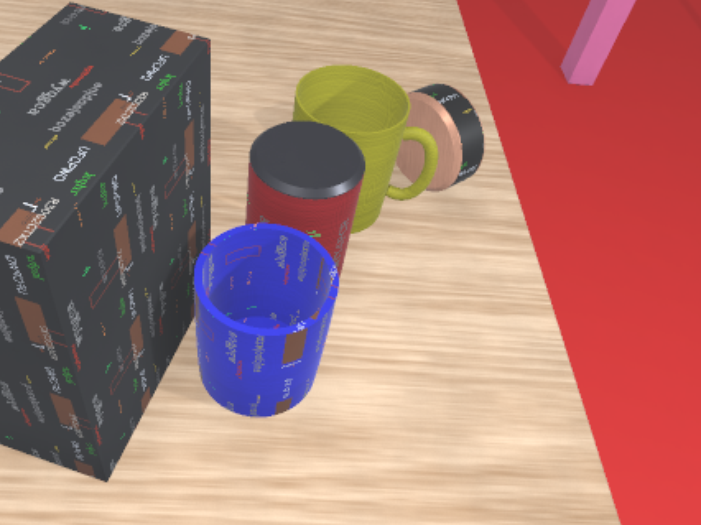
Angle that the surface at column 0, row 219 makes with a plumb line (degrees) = 90
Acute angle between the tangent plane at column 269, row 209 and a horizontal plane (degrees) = 90
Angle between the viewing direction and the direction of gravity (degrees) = 42
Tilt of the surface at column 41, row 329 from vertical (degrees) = 0
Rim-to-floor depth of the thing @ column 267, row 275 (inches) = 3.4
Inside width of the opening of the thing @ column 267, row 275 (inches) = 2.8
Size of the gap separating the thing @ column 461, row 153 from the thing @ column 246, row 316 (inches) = 6.9
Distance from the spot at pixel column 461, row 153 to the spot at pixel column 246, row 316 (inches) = 8.3
